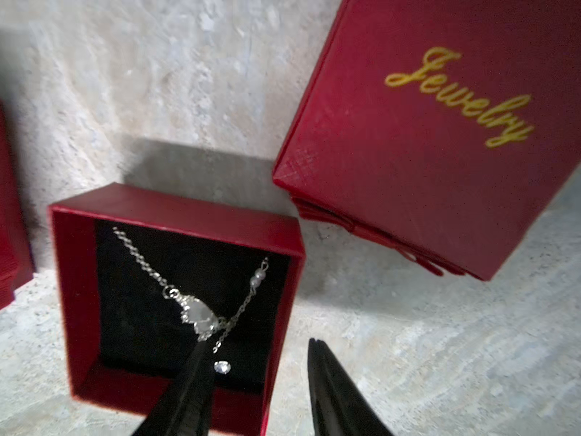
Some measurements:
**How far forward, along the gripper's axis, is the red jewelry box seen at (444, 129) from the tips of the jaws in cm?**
~1.5 centimeters

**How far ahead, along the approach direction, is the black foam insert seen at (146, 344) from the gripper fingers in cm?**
~1.6 centimeters

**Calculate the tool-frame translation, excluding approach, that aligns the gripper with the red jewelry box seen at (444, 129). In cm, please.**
right: 5.6 centimeters, up: 7.7 centimeters

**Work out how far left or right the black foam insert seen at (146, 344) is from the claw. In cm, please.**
left: 5.3 centimeters

